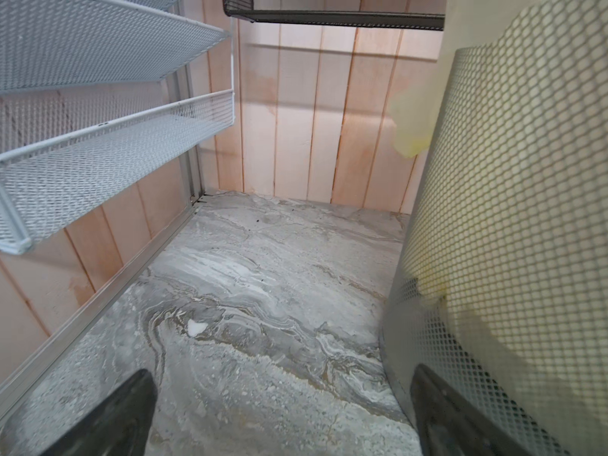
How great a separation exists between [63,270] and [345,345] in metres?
0.335

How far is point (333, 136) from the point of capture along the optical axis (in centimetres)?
47.0

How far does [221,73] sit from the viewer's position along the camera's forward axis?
435mm

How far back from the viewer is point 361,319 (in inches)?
11.29

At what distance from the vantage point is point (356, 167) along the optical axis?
48.8 centimetres

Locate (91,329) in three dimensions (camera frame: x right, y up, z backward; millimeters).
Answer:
(-214, -95, -237)

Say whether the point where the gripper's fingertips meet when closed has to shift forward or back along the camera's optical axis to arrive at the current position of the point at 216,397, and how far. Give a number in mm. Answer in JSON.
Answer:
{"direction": "forward", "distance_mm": 109}

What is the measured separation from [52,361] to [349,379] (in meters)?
0.267

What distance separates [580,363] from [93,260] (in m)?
0.470

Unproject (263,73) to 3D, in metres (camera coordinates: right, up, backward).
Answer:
(-0.071, 0.242, -0.430)

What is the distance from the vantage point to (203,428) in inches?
7.28

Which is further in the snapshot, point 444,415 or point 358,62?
point 358,62

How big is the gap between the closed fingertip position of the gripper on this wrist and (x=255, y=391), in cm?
14.4

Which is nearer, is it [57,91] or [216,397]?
[216,397]

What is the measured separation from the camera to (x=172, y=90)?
0.413m

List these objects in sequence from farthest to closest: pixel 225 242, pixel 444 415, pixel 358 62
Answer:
pixel 358 62
pixel 225 242
pixel 444 415

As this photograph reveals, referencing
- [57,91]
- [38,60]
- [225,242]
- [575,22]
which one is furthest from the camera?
[225,242]

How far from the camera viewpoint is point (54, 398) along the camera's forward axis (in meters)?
0.187

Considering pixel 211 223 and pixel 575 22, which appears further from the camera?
pixel 211 223

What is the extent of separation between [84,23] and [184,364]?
0.855ft

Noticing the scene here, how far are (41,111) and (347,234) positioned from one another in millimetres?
400

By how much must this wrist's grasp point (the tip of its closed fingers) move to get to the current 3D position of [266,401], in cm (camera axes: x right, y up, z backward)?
(-2.4, -8.1, -11.1)

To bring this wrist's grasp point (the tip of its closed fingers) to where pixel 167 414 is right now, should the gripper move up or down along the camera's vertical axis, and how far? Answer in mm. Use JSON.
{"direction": "down", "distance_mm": 84}

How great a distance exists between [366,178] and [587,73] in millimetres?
389

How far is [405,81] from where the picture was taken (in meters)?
0.414

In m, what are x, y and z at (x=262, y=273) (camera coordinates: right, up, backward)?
(-0.056, -0.056, -0.329)

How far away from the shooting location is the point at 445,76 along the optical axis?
0.545ft
